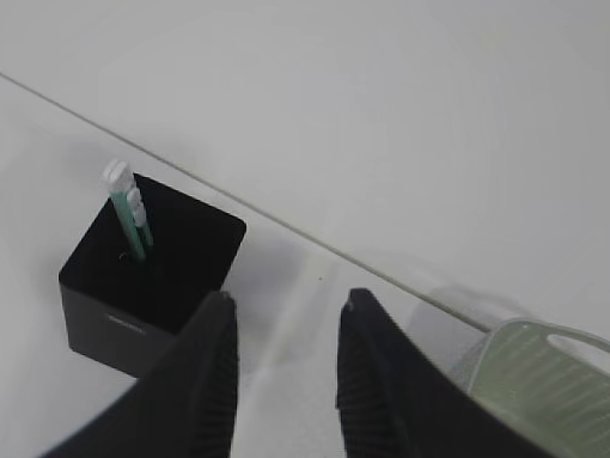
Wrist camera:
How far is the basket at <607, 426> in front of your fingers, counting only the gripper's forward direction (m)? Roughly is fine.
0.18 m.
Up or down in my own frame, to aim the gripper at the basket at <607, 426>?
Down.
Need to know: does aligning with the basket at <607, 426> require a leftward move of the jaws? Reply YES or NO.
NO.
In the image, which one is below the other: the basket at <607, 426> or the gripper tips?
The basket at <607, 426>.
